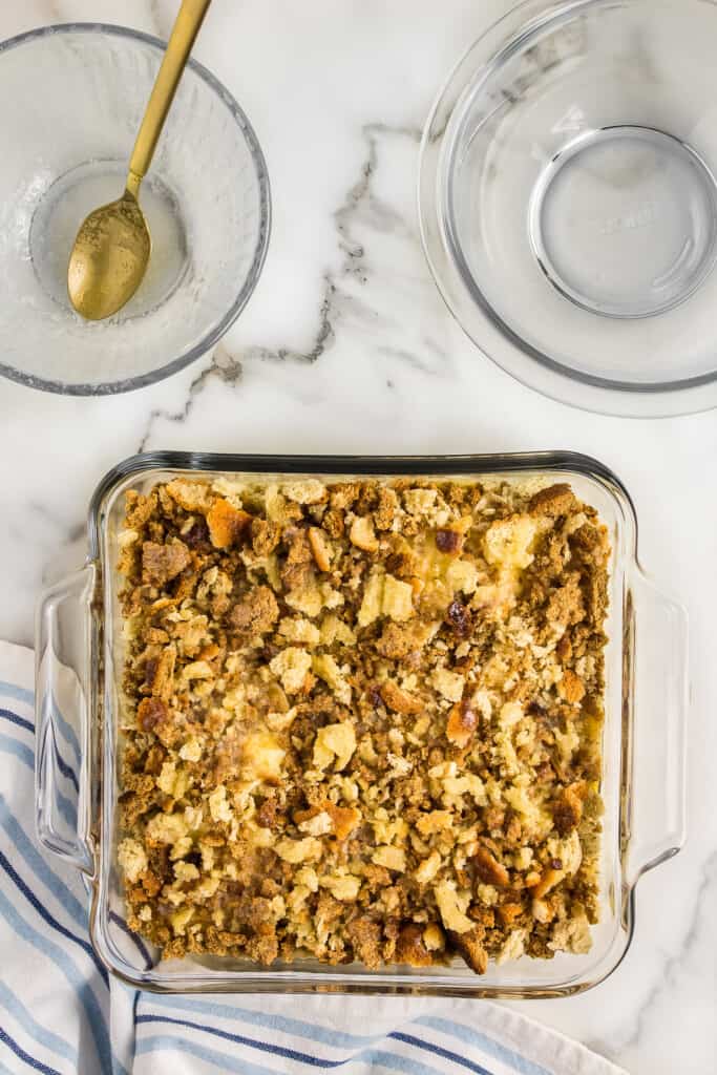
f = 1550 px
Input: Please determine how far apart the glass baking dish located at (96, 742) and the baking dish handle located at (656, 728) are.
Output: 23.1 centimetres
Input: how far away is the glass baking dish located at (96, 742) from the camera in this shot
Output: 62.3 centimetres
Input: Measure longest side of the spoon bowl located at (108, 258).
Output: 5.5 centimetres
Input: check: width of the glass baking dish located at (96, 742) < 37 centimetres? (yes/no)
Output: Yes
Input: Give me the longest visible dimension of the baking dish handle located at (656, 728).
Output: 11.6 centimetres
